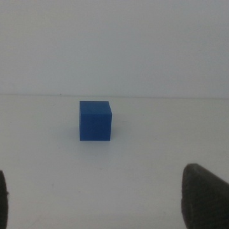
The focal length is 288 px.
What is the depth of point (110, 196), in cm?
37.1
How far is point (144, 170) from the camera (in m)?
0.421
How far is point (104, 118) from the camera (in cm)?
46.9
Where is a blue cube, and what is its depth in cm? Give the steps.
Position in the image: (95, 119)
Opposite edges: (80, 121), (111, 121)
Size in pixels = 111 − 80 = 31 px
True size ≈ 5.2 cm
Distance from the camera = focal length × true size ÷ size in pixels = 288 × 5.2 ÷ 31 = 48.3 cm
